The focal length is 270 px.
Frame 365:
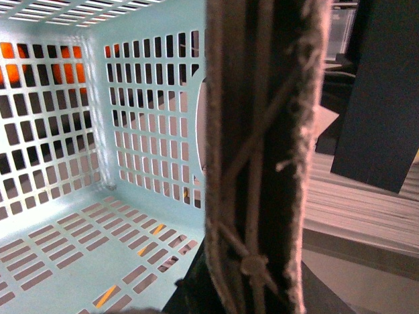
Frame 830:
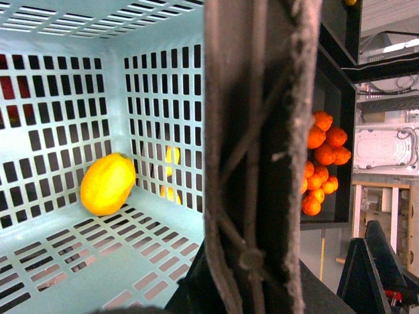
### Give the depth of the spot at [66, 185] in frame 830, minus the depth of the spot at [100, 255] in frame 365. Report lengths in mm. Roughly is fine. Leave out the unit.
42

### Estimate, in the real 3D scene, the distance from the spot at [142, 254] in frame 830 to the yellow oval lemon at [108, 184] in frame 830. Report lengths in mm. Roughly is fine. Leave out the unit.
91

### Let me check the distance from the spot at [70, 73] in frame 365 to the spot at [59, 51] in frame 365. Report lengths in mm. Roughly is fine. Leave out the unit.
25

